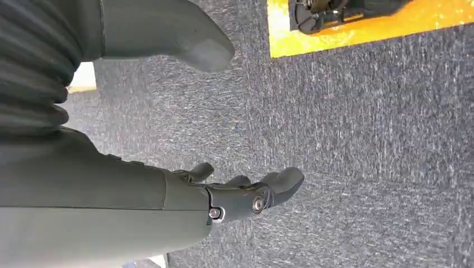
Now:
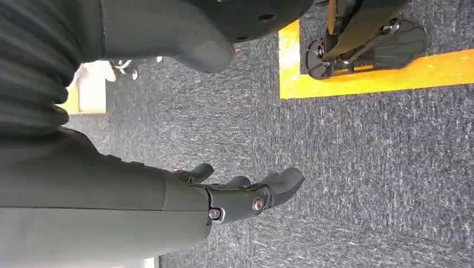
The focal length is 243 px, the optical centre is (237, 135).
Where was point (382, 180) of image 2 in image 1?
[373, 130]
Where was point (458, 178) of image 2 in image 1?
[445, 122]
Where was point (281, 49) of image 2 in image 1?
[269, 5]
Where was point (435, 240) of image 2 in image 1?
[421, 184]
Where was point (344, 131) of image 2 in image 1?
[335, 85]
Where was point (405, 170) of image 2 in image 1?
[395, 119]
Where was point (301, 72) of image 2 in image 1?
[291, 29]
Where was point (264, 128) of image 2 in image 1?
[256, 89]
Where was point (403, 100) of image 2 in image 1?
[393, 48]
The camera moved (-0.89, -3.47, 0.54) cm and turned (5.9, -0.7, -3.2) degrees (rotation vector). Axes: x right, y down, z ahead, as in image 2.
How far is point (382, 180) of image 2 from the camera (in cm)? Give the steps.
Match in image 1: (373, 130)
Lens distortion: small
Corrected for the turn = (373, 130) rotated by (-5.9, 0.7, 3.2) degrees = (377, 163)
Disparity in y = 163 − 180 = -17 px
Pixels from centre = 163 − 135 = 28 px
Depth = (focal length × move down − pixels from centre × move ahead) ÷ disparity = (243 × (-3.47) − 28 × 0.54) ÷ (-17) = (-843.21 − 15.12) ÷ (-17) = -858.33 ÷ (-17) = 50.5 cm
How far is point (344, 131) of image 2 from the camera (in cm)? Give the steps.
Match in image 1: (335, 85)
Lens distortion: small
Corrected for the turn = (335, 85) rotated by (-5.9, 0.7, 3.2) degrees = (339, 116)
Disparity in y = 116 − 131 = -15 px
Pixels from centre = 116 − 135 = -19 px
Depth = (focal length × move down − pixels from centre × move ahead) ÷ disparity = (243 × (-3.47) − (-19) × 0.54) ÷ (-15) = (-843.21 − (-10.26)) ÷ (-15) = -832.95 ÷ (-15) = 55.5 cm
